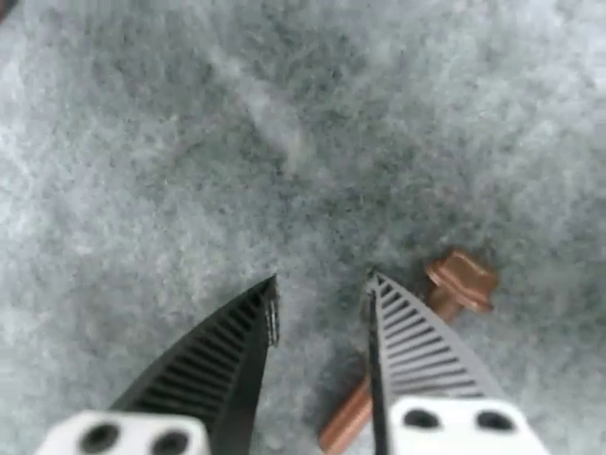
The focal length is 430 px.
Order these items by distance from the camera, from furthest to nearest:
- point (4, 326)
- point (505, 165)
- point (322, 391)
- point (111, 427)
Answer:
point (4, 326)
point (322, 391)
point (505, 165)
point (111, 427)

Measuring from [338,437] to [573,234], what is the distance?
86mm

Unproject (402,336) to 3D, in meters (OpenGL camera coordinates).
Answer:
(0.023, -0.024, -0.097)

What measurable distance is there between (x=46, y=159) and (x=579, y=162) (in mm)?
154

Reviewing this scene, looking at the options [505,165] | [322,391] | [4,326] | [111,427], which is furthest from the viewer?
[4,326]

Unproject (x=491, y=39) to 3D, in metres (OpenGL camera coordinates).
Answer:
(0.047, 0.047, -0.107)

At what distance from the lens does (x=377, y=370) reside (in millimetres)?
92

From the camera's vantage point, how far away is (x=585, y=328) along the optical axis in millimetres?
113

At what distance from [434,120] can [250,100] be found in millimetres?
51

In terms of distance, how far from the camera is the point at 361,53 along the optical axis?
0.371 ft

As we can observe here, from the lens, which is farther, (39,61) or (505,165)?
(39,61)

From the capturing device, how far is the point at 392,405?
0.077 metres

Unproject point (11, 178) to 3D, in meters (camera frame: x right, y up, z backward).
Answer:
(-0.095, 0.016, -0.140)

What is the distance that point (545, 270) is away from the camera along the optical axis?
113 mm

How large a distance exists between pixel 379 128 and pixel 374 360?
6.0 centimetres

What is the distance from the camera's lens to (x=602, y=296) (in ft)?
0.364

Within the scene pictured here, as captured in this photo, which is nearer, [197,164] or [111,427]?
[111,427]

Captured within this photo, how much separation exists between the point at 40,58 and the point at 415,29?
0.367 ft

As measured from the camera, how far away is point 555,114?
0.106 m

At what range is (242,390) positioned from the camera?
0.311 feet

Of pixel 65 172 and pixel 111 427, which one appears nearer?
pixel 111 427

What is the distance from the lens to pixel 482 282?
0.113m

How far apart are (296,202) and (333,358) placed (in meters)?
0.048
